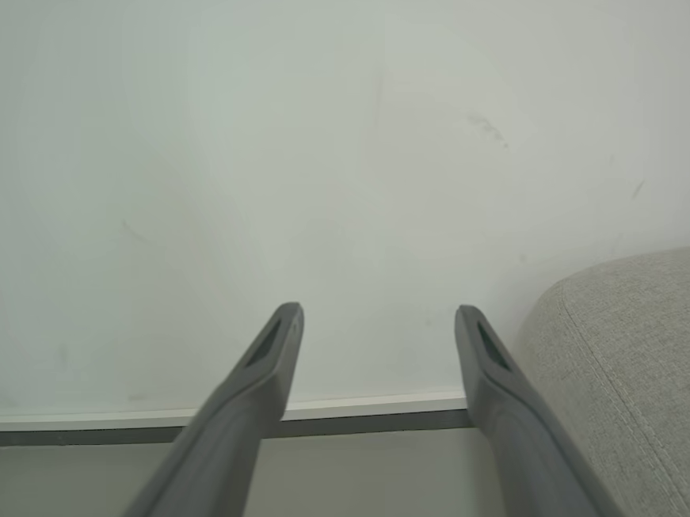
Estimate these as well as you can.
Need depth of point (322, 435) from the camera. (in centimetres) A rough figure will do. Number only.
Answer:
61
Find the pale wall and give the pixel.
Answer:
(273, 174)
